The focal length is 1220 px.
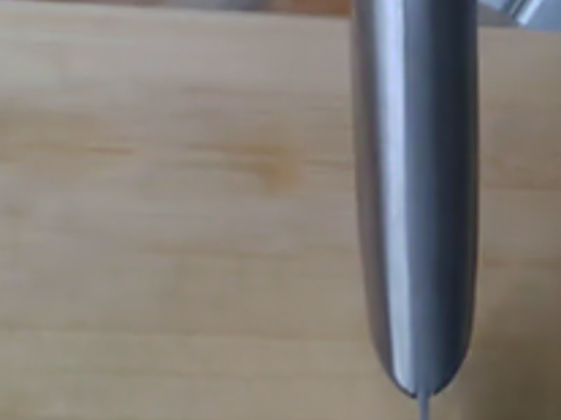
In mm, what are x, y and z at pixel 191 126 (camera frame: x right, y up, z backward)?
(-21, 20, -300)

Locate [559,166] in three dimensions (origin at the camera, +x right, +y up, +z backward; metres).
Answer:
(0.068, 0.011, -0.292)

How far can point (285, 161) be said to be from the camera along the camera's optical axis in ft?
0.978

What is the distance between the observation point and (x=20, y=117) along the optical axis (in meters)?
0.304

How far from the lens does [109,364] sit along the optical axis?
0.301 meters

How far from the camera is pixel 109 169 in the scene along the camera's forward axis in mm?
302

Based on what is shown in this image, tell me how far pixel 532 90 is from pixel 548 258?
0.041 meters

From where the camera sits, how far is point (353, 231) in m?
0.296

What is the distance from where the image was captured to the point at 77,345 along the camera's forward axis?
0.301 meters

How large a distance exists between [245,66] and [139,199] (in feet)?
0.134

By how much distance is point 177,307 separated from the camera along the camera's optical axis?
0.300 metres

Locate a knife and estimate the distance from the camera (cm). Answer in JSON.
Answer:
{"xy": [410, 63], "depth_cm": 15.4}

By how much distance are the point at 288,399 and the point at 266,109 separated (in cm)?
7.0

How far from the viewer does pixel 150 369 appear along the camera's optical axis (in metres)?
0.300

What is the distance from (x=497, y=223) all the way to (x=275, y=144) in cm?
5.7
